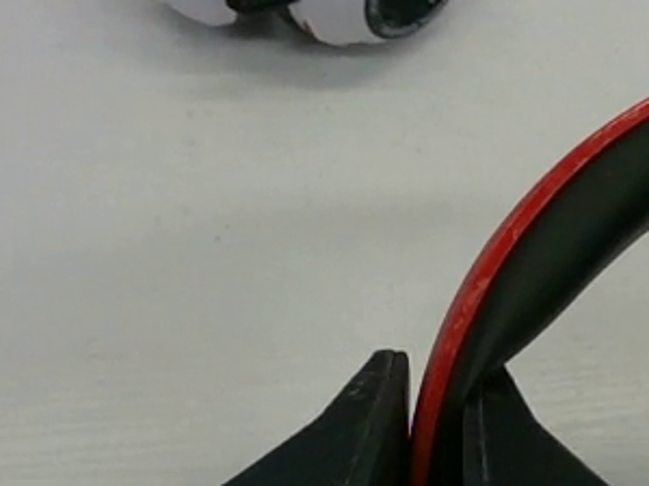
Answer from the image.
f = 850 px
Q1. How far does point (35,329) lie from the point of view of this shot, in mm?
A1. 345 mm

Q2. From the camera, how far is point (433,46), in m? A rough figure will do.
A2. 0.40 m

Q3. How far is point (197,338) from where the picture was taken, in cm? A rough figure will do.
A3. 34 cm

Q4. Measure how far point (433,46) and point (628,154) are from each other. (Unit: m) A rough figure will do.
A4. 0.28 m

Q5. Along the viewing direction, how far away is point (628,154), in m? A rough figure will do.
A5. 0.12 m

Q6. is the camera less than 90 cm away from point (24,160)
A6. yes

